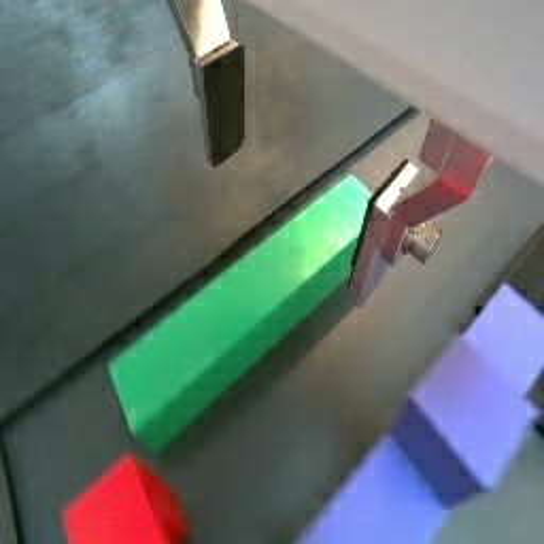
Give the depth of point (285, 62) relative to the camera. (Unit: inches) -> 11.0 in.
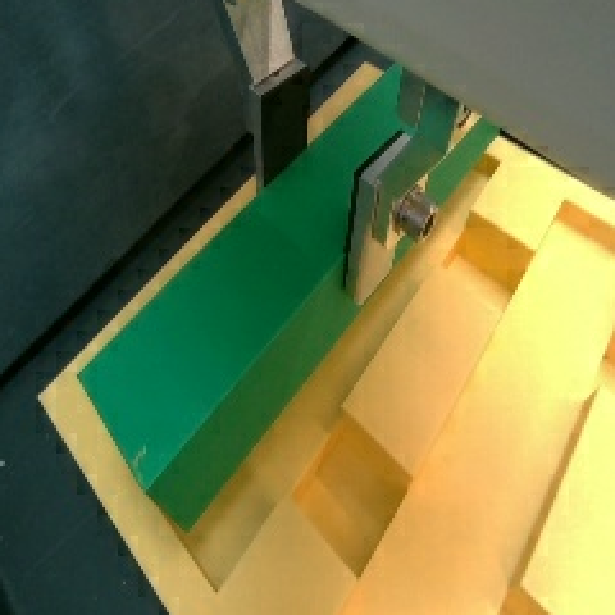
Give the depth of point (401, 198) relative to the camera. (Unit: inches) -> 4.3 in.
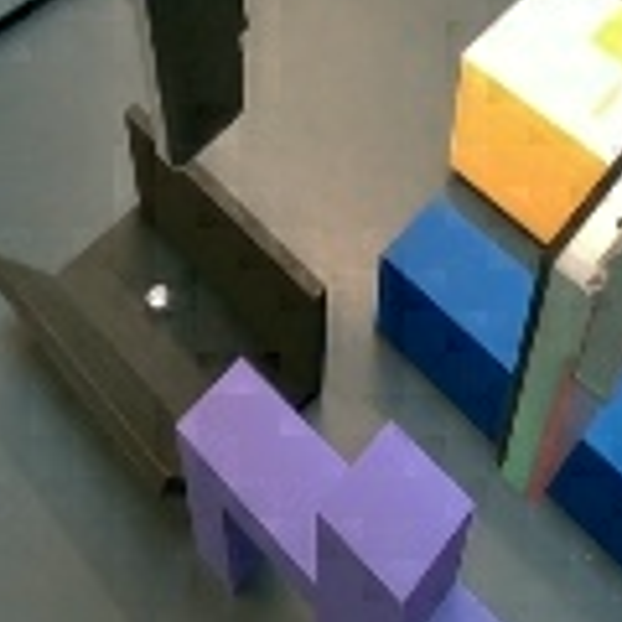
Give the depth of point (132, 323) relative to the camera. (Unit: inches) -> 14.4 in.
